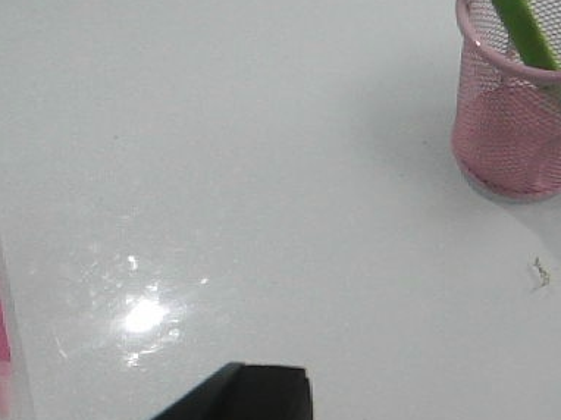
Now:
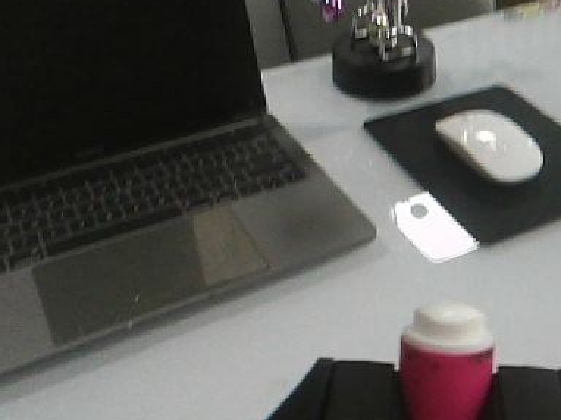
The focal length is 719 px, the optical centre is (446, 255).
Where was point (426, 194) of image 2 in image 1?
out of view
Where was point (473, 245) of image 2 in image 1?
out of view
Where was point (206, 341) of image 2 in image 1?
out of view
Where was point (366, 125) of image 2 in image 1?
out of view
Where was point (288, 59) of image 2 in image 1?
out of view
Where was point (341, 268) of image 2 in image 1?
out of view
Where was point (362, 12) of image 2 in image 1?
out of view
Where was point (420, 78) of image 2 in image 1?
out of view
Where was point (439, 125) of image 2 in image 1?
out of view
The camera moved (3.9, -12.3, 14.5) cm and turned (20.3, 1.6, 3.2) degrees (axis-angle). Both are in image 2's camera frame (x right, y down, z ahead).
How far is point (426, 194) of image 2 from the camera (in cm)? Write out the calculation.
Same point in image 1: out of view, so can't triangulate
Estimated depth: about 59.0 cm
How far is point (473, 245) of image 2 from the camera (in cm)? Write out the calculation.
Same point in image 1: out of view, so can't triangulate
Estimated depth: about 53.8 cm
